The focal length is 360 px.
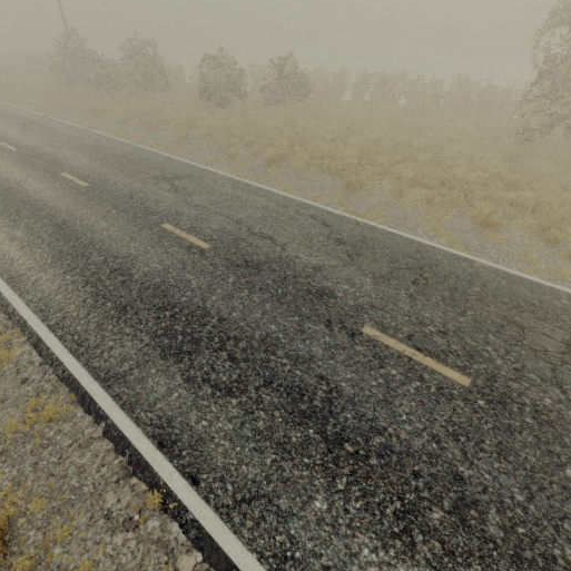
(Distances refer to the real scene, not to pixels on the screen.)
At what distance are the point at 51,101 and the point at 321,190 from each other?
20578 millimetres

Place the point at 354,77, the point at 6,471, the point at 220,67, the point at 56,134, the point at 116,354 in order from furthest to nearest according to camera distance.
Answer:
the point at 354,77 → the point at 220,67 → the point at 56,134 → the point at 116,354 → the point at 6,471

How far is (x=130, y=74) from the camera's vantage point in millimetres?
21855

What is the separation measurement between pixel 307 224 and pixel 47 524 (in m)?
7.48

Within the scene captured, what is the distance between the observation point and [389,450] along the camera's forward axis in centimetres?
467

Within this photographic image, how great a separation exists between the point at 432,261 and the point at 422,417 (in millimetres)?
4054

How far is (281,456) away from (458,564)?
209cm

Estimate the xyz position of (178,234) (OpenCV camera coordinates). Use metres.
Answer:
(-2.68, -1.30, 8.74)

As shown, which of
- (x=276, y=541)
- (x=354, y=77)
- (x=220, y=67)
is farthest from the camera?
(x=354, y=77)

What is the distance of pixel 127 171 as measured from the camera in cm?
1207

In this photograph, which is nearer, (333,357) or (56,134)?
(333,357)

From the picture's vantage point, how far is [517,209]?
1055 centimetres

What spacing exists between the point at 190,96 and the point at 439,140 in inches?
590

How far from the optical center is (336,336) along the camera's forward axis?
6.13 metres

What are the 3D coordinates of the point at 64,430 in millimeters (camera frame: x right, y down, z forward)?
(-3160, 2045, 5073)

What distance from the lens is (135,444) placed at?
15.8 feet

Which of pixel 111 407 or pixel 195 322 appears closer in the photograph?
pixel 111 407

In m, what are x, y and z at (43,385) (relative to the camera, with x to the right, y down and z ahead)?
(-3.86, 1.58, 5.64)

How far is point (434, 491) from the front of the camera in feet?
14.1

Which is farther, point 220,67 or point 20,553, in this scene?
point 220,67

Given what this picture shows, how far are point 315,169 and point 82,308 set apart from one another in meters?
9.15

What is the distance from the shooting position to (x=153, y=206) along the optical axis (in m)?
9.95

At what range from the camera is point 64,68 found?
79.7 feet
